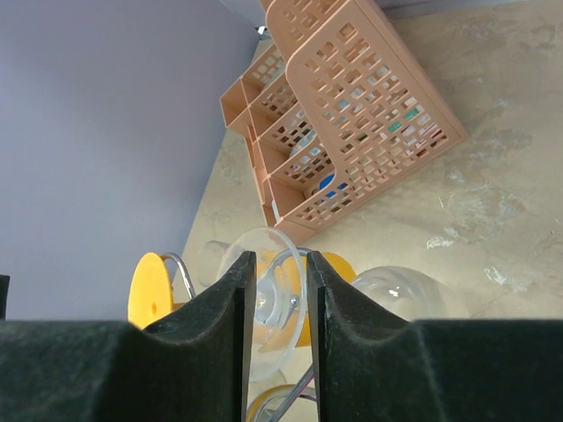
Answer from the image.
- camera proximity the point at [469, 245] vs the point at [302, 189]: the point at [469, 245]
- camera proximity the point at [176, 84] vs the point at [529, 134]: the point at [529, 134]
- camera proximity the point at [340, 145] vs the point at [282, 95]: the point at [340, 145]
